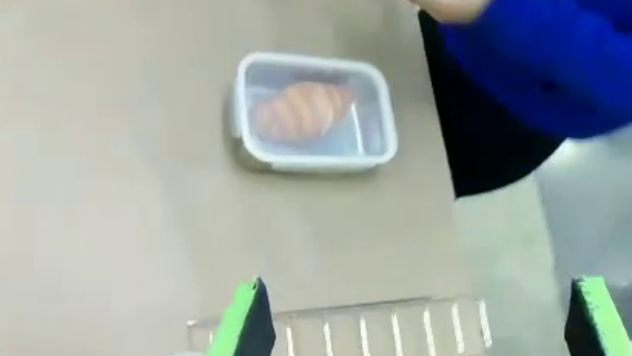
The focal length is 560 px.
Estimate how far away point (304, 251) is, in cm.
61.4
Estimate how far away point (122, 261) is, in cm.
51.2
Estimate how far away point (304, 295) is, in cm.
59.3
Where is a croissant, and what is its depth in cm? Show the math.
Position in the image: (305, 110)
Opposite edges: (302, 82), (302, 141)
Size in pixels = 141 - 82 = 59 px
Actual size ~ 6.9 cm
Distance from the camera = focal length * actual size / size in pixels = 560 * 6.9 / 59 = 65.5 cm
